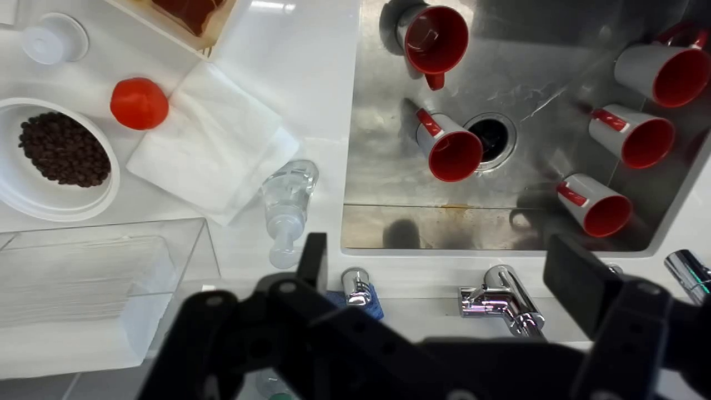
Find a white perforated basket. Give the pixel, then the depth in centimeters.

not found

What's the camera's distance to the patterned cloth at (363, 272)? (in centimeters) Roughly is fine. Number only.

can't see any patterned cloth

